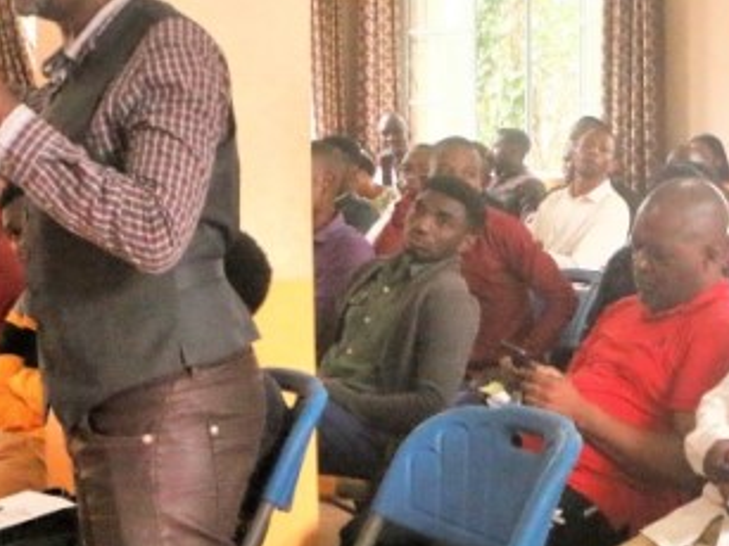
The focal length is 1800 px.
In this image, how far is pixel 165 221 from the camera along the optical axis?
238 centimetres

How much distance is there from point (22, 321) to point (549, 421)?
1405mm

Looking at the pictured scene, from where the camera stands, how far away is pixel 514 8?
38.2ft

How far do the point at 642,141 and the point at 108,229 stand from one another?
25.7 ft

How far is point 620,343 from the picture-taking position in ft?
12.4

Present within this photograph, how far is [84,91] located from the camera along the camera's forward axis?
8.31 feet

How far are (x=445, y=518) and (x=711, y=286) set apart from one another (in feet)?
2.95

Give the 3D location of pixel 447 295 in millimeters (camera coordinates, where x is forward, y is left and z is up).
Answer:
(4342, -202, -54)

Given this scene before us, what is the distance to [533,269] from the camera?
5.28 metres

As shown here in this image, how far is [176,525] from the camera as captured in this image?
2.52 meters

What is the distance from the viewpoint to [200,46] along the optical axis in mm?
2515

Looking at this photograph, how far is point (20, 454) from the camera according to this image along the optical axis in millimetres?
3950

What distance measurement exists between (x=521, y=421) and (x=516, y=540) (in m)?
0.26

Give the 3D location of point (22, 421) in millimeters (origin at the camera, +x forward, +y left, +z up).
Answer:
(4027, 729, -320)

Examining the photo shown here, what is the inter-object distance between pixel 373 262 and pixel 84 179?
8.67ft

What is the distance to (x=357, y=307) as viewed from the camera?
4.75 metres

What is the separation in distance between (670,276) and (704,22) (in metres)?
6.30

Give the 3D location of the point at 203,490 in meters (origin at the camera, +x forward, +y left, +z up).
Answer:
(2.53, 0.22, -0.30)
